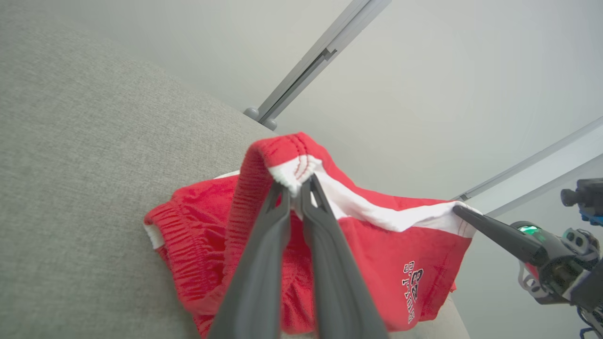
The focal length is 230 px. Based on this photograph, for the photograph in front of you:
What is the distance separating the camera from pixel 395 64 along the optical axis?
0.631m

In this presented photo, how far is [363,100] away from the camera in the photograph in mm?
697

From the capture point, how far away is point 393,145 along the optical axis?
84.8cm

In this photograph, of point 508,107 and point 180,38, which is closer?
point 180,38

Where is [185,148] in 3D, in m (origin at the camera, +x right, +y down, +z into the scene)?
(-0.113, -0.012, 0.223)

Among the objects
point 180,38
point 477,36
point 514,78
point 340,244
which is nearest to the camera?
point 340,244

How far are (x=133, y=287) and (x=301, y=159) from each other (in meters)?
0.129

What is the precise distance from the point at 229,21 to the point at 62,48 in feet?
1.205

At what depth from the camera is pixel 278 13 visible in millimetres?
506

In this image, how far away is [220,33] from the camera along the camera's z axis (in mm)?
514

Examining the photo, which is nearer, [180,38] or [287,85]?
[180,38]

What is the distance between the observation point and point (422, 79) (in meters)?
0.675

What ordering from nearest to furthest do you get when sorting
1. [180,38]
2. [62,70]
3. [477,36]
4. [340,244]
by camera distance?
1. [340,244]
2. [62,70]
3. [180,38]
4. [477,36]

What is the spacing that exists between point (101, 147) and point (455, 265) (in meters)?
0.378

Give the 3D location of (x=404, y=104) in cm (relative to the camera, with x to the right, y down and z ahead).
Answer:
(32.9, -17.9, 72.9)

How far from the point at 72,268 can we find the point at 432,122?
0.913 m

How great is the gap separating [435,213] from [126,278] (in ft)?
0.913

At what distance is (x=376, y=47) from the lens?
1.941 feet

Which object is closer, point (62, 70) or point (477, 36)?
point (62, 70)

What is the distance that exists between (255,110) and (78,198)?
545mm

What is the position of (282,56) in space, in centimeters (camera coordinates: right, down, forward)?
(-4.6, -26.0, 57.1)

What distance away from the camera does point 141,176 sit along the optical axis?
0.574ft

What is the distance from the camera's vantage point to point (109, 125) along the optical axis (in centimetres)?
18.3
